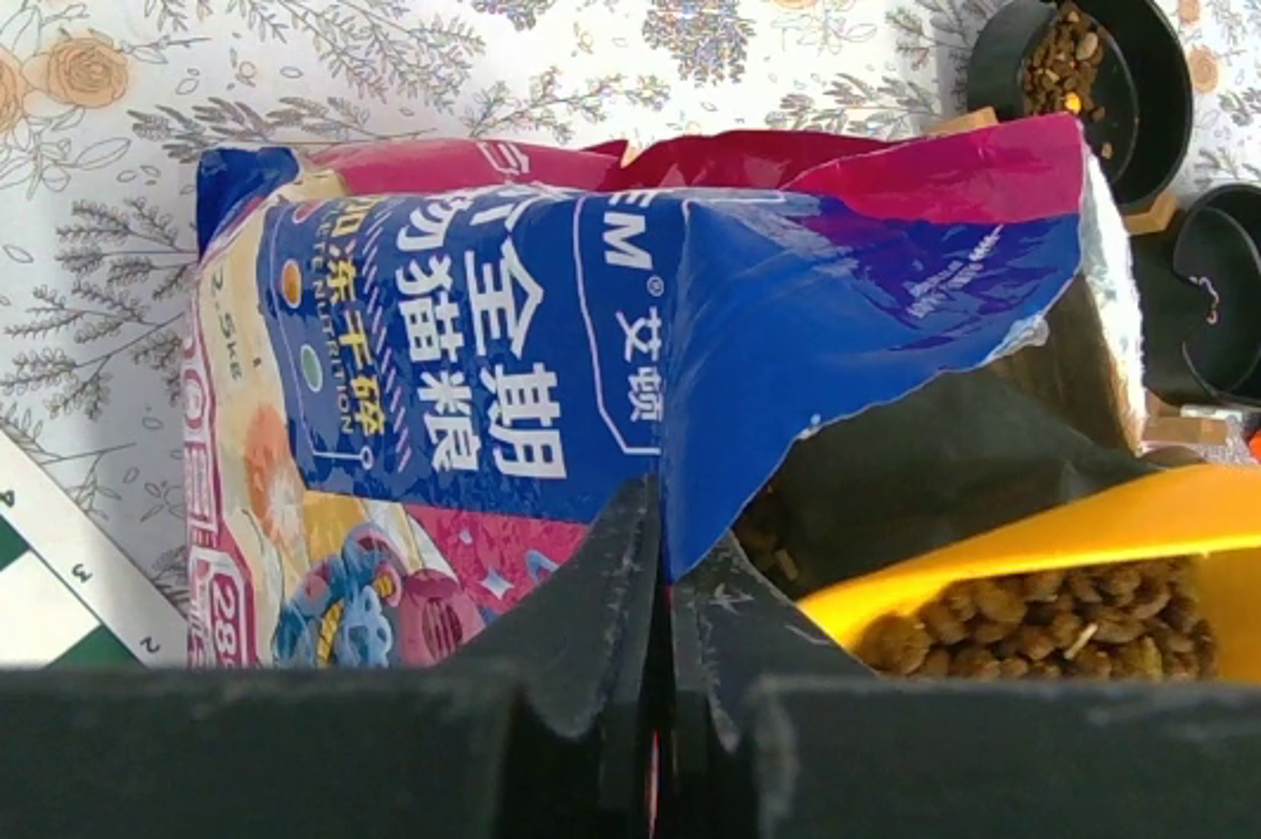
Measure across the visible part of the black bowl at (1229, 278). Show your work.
Physical size ≈ 12.9 cm
Edge pixels: (1217, 189), (1240, 406)
Size in the image = √((1240 − 1217)² + (406 − 189)²) = 218 px
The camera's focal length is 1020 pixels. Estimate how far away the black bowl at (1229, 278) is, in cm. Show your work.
Depth = focal length × physical size ÷ size in the image = 1020 × 12.9 ÷ 218 = 60.4 cm
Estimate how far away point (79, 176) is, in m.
0.378
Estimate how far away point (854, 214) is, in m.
0.156
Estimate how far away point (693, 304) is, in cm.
13.8
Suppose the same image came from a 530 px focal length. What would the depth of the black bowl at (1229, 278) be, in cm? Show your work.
Depth = focal length × physical size ÷ size in the image = 530 × 12.9 ÷ 218 = 31.4 cm
